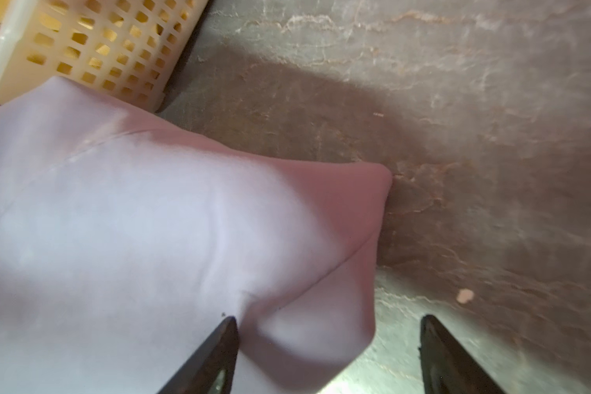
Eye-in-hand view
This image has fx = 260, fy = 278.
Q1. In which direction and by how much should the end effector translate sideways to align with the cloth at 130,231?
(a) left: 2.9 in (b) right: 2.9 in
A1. a

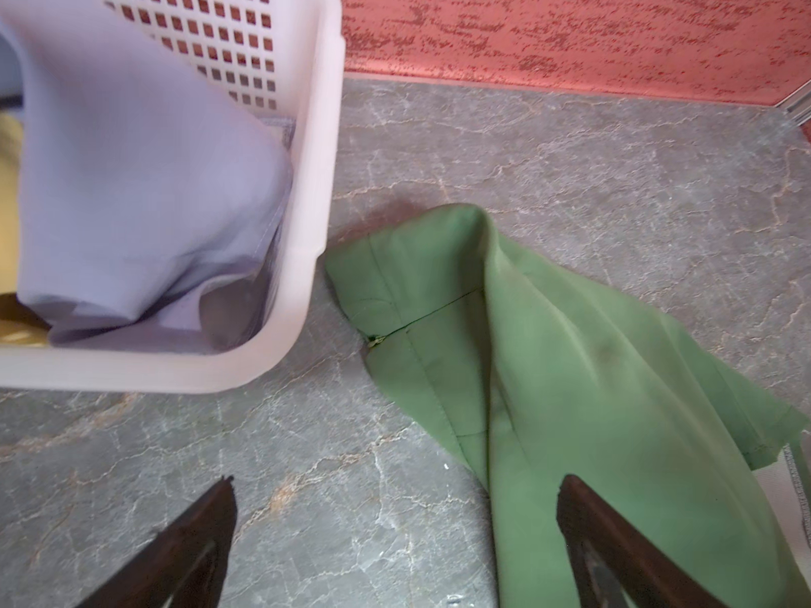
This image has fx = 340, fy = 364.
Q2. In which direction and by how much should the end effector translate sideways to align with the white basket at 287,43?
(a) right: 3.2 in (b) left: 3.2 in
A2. b

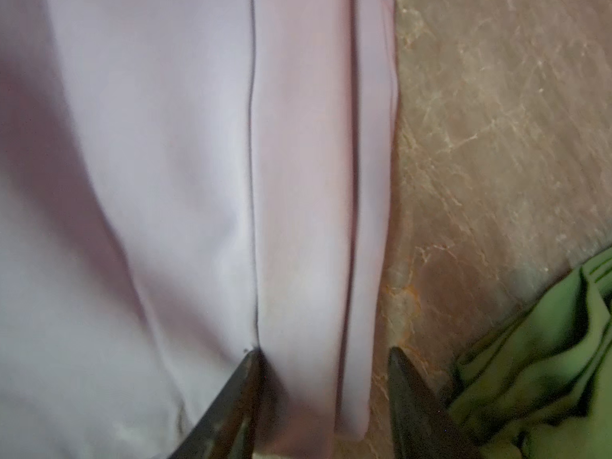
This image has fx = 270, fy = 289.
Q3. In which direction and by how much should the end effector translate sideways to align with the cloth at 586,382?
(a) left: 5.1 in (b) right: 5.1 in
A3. b

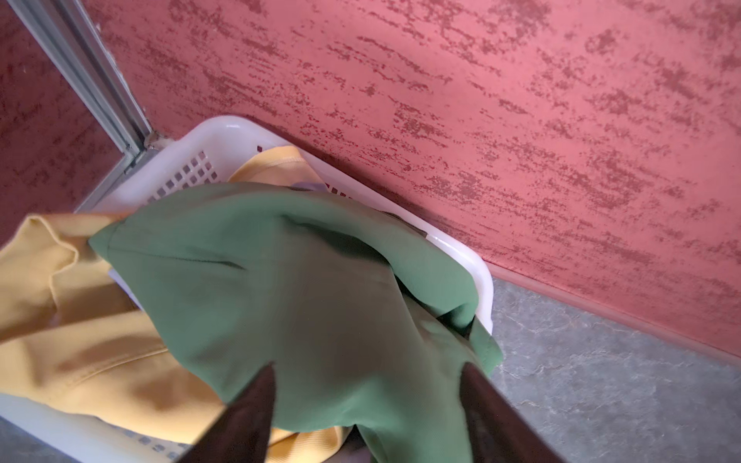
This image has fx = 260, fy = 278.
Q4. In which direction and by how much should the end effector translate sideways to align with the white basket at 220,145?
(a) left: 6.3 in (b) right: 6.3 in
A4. a

